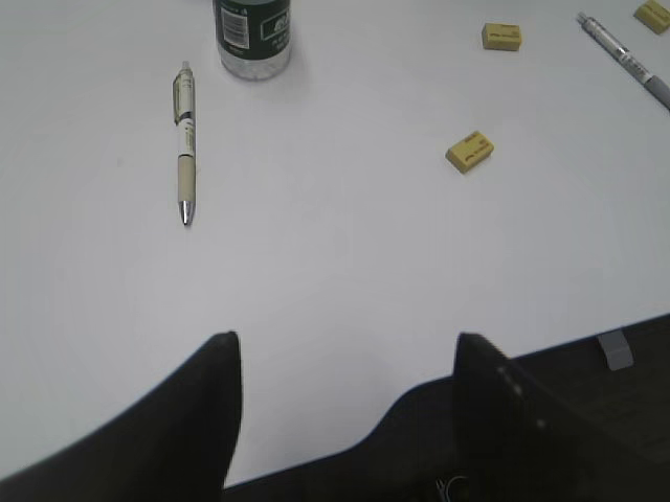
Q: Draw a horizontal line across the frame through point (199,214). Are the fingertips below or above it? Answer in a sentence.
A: The fingertips appear below point (199,214) in the frame.
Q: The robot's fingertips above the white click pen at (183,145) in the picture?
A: No.
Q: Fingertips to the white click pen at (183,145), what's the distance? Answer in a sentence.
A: The gap from the gripper tips to the white click pen at (183,145) is around 30.3 centimetres.
